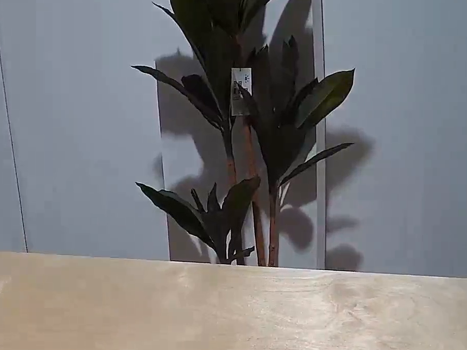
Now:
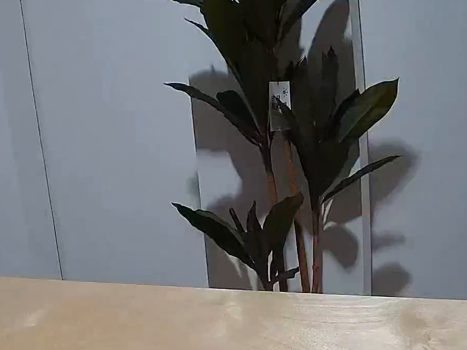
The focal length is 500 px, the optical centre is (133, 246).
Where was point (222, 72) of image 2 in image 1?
[188, 56]
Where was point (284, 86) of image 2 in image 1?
[246, 73]
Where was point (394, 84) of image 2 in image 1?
[350, 74]
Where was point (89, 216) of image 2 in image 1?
[55, 195]
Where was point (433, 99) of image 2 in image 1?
[388, 90]
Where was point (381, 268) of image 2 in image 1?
[334, 249]
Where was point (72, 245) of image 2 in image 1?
[38, 223]
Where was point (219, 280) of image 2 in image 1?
[179, 256]
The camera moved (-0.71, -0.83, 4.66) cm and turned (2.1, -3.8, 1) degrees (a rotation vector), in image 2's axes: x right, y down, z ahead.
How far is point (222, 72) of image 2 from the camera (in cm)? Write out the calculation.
In image 1: (188, 56)
Lens distortion: small
Corrected for the turn = (188, 56) rotated by (-2.1, 3.8, -1) degrees = (218, 74)
Parallax in x = 218 - 222 = -4 px, too small to triangulate
Estimated depth ≈ 153.2 cm
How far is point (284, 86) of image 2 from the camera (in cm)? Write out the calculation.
In image 1: (246, 73)
Lens distortion: small
Corrected for the turn = (246, 73) rotated by (-2.1, 3.8, -1) degrees = (277, 88)
Parallax in x = 277 - 284 = -7 px, too small to triangulate
Estimated depth ≈ 127.4 cm
